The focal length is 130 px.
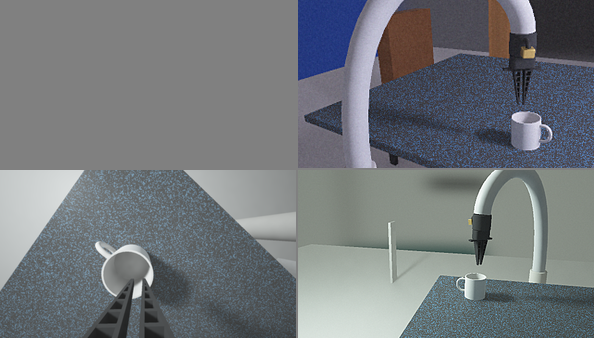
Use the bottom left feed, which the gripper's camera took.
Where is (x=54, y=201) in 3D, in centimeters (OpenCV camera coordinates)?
(-84.2, -47.2, 111.8)

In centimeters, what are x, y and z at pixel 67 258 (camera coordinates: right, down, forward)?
(-18.6, 0.9, 28.8)

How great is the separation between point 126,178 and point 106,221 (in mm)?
102

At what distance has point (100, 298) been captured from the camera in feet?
1.01

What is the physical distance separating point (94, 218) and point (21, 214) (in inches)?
53.54

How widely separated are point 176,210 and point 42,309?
1.307 feet

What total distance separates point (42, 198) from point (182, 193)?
4.479 ft

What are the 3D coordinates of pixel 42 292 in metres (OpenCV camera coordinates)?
(-0.253, 0.092, 0.300)

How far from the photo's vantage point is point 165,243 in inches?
11.53

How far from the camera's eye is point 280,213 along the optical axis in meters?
1.23

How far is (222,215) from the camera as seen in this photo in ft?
0.94

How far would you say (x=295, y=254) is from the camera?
1.31 meters

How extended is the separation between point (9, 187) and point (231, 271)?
1730 mm

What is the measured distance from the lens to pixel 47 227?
27.5 cm

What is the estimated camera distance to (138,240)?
289 mm

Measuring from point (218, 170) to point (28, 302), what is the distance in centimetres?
152.0

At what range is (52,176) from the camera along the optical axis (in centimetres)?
108.2

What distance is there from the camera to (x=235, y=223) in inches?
11.50
